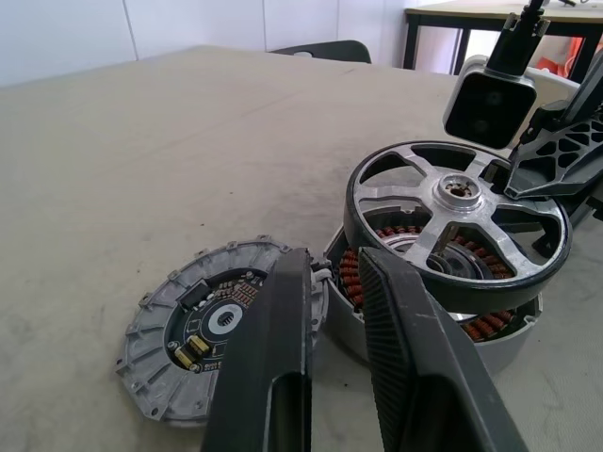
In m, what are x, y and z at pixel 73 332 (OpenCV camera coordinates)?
(-0.109, 0.050, 0.176)

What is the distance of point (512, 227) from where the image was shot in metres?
0.145

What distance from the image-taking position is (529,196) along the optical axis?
0.141 metres

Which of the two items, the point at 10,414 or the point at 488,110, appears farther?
the point at 488,110

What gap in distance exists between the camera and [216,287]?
16.7 centimetres

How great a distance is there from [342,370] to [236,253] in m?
0.071

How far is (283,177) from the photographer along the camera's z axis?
29.8cm

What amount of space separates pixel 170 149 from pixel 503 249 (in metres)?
0.313

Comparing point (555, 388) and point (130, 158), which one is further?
point (130, 158)

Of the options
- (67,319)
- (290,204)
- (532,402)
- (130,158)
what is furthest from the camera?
(130,158)

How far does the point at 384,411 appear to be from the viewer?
0.238 feet

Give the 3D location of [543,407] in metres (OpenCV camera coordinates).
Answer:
(0.092, 0.068, 0.139)

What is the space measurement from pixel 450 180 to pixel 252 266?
0.302 ft

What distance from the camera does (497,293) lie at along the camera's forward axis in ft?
0.367

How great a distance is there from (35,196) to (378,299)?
1.023 ft

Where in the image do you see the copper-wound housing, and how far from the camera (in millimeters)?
(490,330), 134 millimeters

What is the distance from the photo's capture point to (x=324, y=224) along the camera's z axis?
24.1 cm

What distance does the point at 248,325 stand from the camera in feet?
0.227
